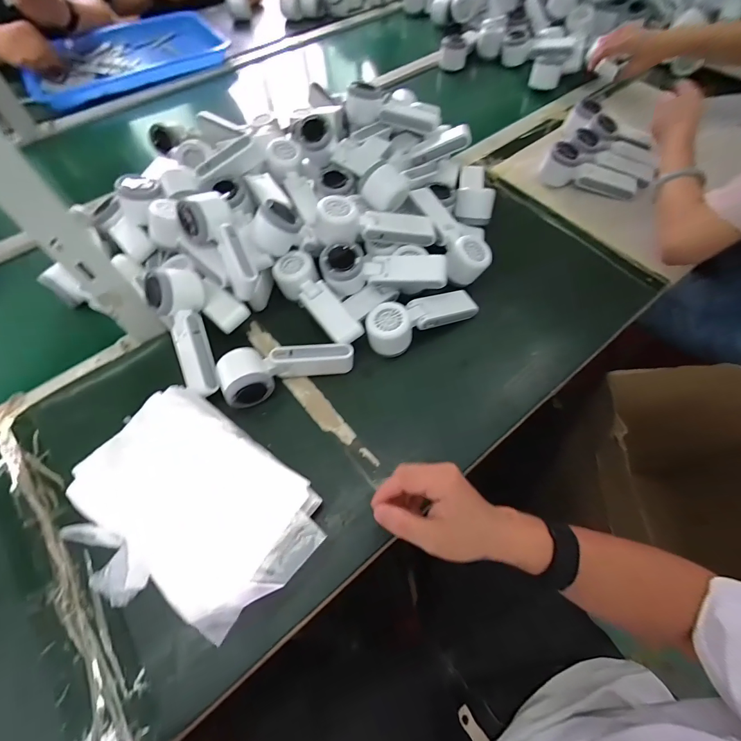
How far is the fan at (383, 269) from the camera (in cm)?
51.1
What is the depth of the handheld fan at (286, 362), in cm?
48.3
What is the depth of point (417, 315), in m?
0.495
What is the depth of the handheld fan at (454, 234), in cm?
56.6
